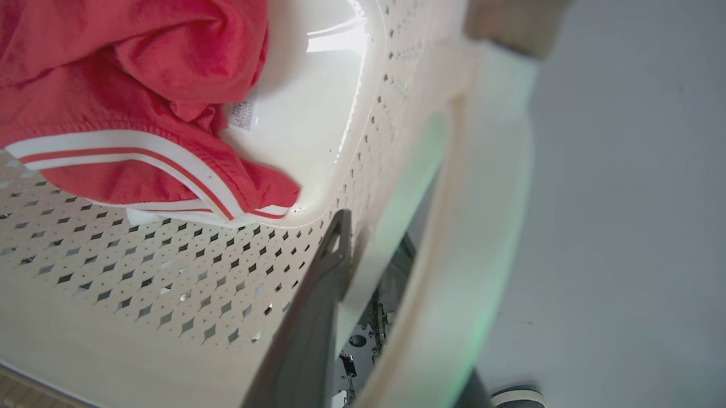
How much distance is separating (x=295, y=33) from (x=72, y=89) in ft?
0.429

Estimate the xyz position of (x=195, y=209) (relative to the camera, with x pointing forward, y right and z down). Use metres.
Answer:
(0.205, -0.120, 0.006)

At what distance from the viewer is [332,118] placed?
0.213 meters

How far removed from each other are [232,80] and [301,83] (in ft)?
0.163

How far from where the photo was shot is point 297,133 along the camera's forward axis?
218mm

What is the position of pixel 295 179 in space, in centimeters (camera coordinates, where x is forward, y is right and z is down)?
(23.3, -5.4, -1.8)

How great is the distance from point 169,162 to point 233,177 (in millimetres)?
40

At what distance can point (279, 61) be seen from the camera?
0.639 ft

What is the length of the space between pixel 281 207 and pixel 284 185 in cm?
2.0

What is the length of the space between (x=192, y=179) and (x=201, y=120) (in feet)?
0.133

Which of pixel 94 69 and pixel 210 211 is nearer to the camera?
pixel 94 69

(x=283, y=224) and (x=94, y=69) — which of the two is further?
(x=283, y=224)

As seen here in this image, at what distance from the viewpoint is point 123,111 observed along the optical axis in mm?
162

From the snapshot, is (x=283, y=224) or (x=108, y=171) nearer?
(x=108, y=171)

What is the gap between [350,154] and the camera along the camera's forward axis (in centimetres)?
22.0

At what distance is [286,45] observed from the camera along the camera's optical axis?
189 millimetres

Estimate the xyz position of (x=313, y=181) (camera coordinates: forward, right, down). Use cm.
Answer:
(23.3, -3.8, -1.7)

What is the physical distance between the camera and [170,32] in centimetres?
15.1

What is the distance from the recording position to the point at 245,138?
0.219 metres

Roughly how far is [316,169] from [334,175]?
0.050 ft

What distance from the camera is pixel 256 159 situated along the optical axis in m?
0.225
